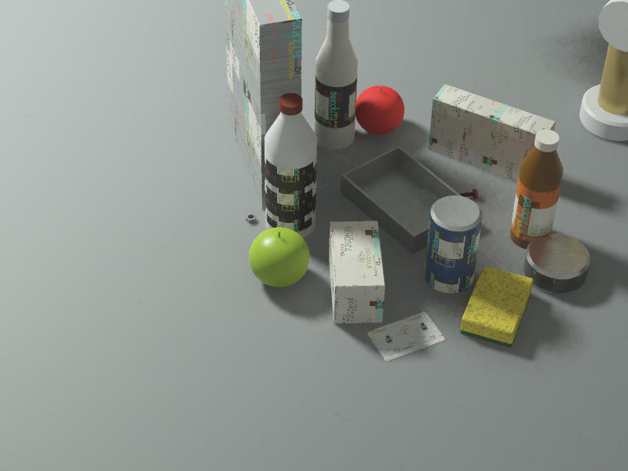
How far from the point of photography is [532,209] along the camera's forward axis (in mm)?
1789

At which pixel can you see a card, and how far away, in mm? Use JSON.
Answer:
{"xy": [406, 336], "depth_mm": 1722}

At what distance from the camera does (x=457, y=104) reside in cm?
191.1

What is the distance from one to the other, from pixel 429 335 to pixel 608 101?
508mm

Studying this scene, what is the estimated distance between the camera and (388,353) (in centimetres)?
170.1

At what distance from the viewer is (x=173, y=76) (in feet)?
6.91

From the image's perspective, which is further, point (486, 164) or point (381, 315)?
point (486, 164)

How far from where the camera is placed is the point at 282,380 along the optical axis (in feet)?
5.47

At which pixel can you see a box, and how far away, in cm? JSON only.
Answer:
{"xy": [483, 131], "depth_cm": 191.2}

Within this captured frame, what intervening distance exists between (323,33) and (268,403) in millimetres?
770

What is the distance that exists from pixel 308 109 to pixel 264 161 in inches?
9.78

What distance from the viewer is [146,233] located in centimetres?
185.2

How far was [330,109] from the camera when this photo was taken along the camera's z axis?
193.5cm

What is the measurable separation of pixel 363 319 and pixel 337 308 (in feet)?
0.14

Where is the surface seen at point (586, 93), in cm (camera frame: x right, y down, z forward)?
(41.1, -21.5, 203.9)

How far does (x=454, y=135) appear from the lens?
6.377 ft

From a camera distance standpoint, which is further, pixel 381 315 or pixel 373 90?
pixel 373 90

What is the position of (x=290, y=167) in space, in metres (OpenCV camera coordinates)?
(-0.031, -0.088, 1.755)
